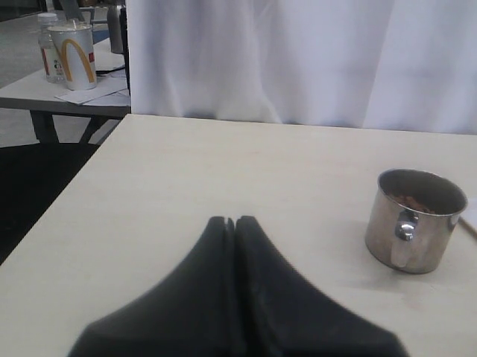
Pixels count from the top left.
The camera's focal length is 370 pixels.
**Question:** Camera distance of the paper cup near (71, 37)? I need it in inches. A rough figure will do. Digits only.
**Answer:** 31

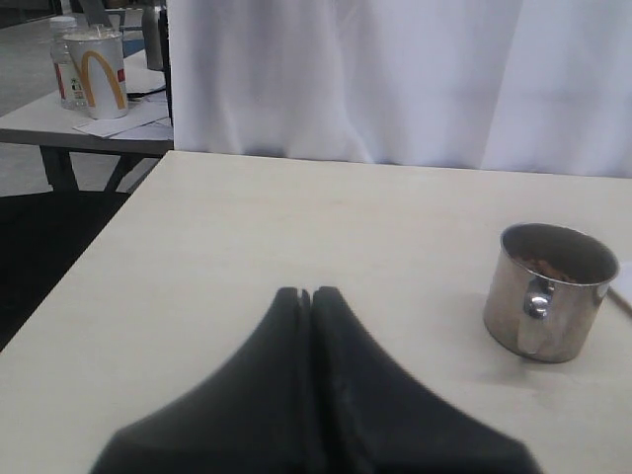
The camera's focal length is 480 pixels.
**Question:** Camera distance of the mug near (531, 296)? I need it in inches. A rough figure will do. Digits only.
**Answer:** 13

